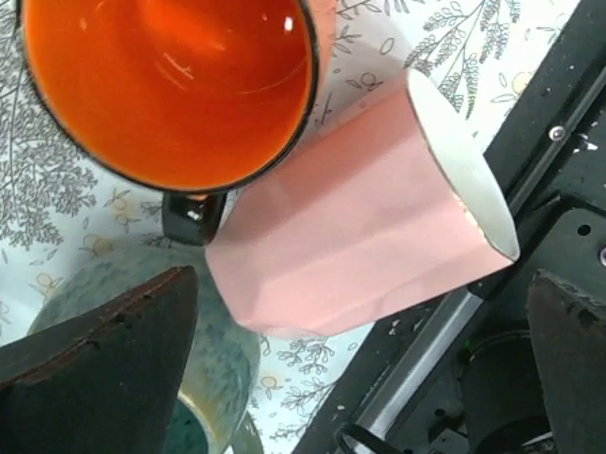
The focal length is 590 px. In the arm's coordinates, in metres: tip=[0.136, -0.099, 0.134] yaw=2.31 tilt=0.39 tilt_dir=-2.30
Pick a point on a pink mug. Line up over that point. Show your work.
Pink mug: pixel (373, 225)
Going straight down, the gripper lands at: (366, 181)
Gap right in the picture ≈ 0.003 m
Gap up in the picture ≈ -0.015 m
Picture right, in the arm's axes = (cos(yaw), sin(yaw)) = (cos(2.31), sin(2.31)) = (-0.674, 0.739)
Picture up, in the arm's axes = (-sin(yaw), cos(yaw)) = (-0.739, -0.674)
Move = gap right × picture right + gap up × picture up = 0.003 × (-0.674, 0.739) + (-0.015) × (-0.739, -0.674) = (0.009, 0.012) m
New position = tip + move = (0.136, -0.099) + (0.009, 0.012) = (0.145, -0.087) m
Distance to move = √(0.009² + 0.012²) = 0.015 m
Lined up already (within 0.02 m)? 0.015 < 0.02, so yes
